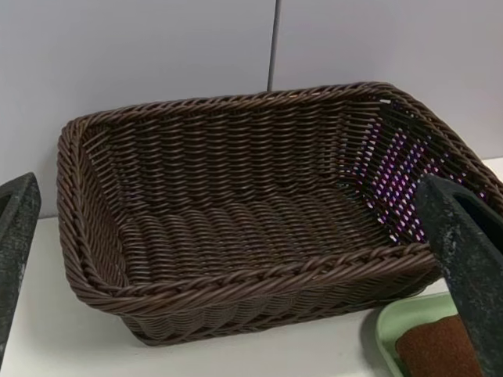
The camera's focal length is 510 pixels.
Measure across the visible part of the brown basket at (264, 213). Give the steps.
Real span ≈ 29.8 cm
Edges: (60, 239), (492, 171)
Span in pixels = √((492 − 60)² + (239 − 171)²) = 437 px
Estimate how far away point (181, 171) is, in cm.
45.0
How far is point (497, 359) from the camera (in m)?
0.088
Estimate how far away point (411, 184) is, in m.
0.421
